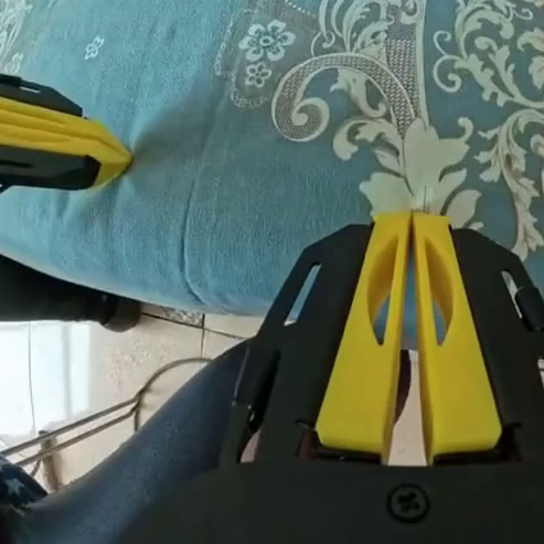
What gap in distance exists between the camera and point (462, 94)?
18.6 centimetres

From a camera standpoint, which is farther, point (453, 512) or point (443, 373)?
point (443, 373)

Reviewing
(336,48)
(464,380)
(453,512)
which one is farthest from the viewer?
(336,48)

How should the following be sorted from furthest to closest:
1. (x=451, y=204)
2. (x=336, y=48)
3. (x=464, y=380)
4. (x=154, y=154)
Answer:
(x=154, y=154)
(x=336, y=48)
(x=451, y=204)
(x=464, y=380)

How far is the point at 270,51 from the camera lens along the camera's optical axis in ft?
0.766

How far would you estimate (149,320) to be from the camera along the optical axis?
3.151 feet

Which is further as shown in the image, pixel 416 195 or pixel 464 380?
pixel 416 195

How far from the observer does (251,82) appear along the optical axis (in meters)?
0.235

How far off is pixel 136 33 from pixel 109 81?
0.049 meters

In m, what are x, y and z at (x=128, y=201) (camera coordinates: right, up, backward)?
(-0.108, 0.047, -0.263)

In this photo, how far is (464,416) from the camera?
0.190 feet

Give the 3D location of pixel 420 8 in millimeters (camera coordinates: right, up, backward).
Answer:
(93, 192, -200)

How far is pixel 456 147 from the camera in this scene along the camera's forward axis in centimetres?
18.4

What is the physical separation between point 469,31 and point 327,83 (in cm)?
11.1

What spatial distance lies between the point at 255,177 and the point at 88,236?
14.8cm

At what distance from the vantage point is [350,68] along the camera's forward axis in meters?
0.212

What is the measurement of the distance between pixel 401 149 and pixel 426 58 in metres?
0.072

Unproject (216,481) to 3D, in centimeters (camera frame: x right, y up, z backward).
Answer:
(-1.2, -3.4, -5.7)

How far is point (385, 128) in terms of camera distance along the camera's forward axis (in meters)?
0.200

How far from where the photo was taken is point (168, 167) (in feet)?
0.825

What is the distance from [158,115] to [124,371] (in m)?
0.876

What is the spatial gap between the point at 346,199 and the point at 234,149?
3.30 inches
